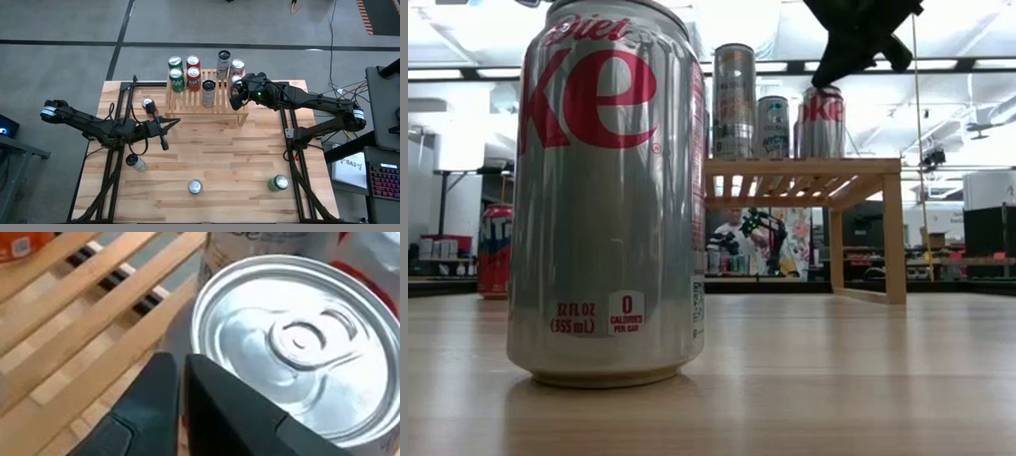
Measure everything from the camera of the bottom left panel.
depth at the point at (x=4, y=421) ... 22.6 cm
depth at the plain silver can at (x=306, y=354) ... 11.8 cm
depth at the point at (x=235, y=339) ... 11.9 cm
depth at the point at (x=365, y=331) ... 12.5 cm
depth at the point at (x=36, y=423) ... 22.7 cm
